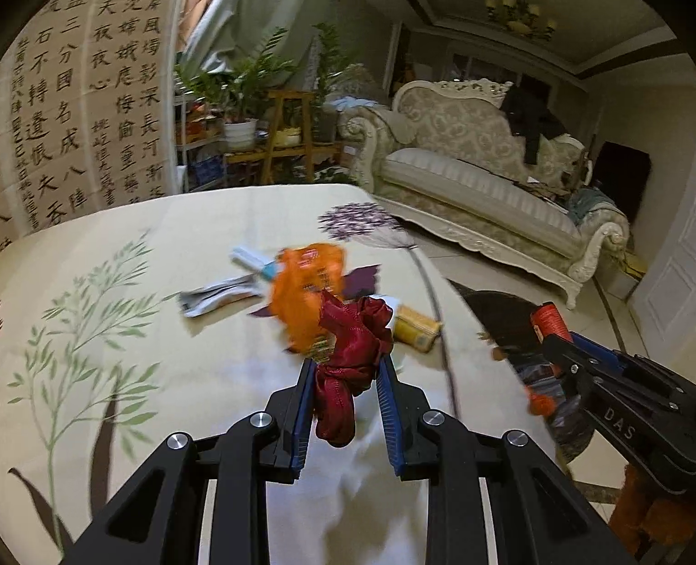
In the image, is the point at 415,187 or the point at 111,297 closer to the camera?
the point at 111,297

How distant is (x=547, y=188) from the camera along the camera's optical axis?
1369mm

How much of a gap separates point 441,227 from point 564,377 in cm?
153.6

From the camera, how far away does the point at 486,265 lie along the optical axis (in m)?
1.564

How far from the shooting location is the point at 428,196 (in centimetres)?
150.5

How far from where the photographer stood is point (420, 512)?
0.111 metres

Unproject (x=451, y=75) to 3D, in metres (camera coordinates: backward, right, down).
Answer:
(-3.919, 1.936, -3.910)

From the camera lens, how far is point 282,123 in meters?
1.129

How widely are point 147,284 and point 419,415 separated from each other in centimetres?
25.8

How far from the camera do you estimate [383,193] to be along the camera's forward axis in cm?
162.5

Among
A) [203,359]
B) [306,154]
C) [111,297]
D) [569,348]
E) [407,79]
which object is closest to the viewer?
[569,348]

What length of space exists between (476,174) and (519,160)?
24.51 inches

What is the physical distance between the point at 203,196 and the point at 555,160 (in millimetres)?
2213

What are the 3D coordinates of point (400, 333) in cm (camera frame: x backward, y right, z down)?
(-20.2, 3.9, 3.7)

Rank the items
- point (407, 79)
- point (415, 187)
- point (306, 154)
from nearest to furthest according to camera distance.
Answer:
point (306, 154)
point (415, 187)
point (407, 79)

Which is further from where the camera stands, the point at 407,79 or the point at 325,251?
the point at 407,79

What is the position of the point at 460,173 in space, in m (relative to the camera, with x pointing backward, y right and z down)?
(-1.391, 0.622, -0.612)

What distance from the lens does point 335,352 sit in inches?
4.45

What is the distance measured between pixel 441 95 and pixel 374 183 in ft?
3.359

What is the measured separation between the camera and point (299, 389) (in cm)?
9.2

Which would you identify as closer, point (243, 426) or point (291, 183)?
point (243, 426)

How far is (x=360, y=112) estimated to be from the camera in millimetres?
1438

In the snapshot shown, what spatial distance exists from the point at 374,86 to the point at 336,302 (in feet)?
14.225
